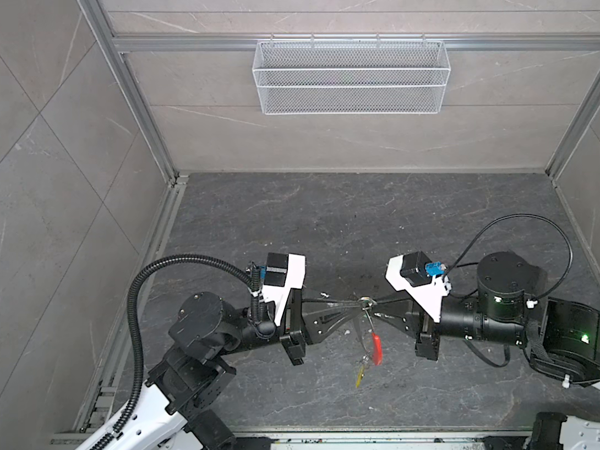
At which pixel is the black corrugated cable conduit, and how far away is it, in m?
(180, 258), 0.428 m
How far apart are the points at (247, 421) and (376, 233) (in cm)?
53.8
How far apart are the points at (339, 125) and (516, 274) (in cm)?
79.2
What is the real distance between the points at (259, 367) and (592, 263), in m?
0.90
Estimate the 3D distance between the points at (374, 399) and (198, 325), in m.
0.50
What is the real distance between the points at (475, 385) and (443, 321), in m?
0.44
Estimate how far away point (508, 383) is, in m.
0.84
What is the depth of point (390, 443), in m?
0.78
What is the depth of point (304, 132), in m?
1.16
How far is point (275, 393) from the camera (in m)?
0.83
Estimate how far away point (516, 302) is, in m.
0.42
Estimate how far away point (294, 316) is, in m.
0.51
